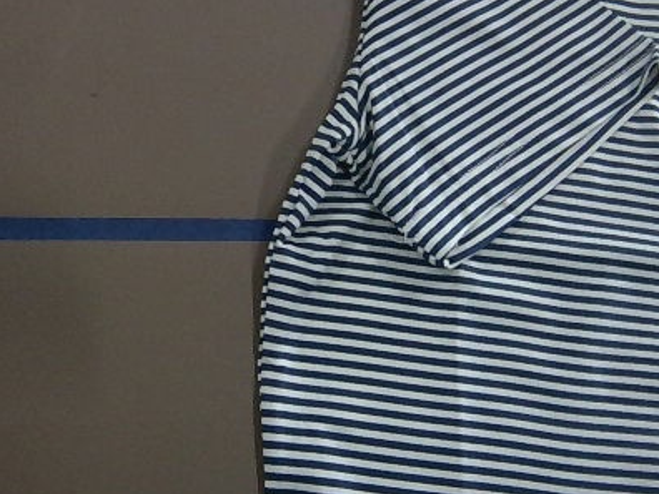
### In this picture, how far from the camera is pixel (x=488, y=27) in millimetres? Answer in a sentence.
From where the picture was taken, pixel (x=488, y=27) is about 381 mm away.

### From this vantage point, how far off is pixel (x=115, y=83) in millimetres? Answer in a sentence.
Seen from the camera, pixel (x=115, y=83) lies at a depth of 340 mm.

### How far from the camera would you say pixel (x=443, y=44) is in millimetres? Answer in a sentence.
The z-distance from the camera to pixel (x=443, y=44) is 373 mm.

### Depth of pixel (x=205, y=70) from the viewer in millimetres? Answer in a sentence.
The image puts pixel (x=205, y=70) at a depth of 351 mm.

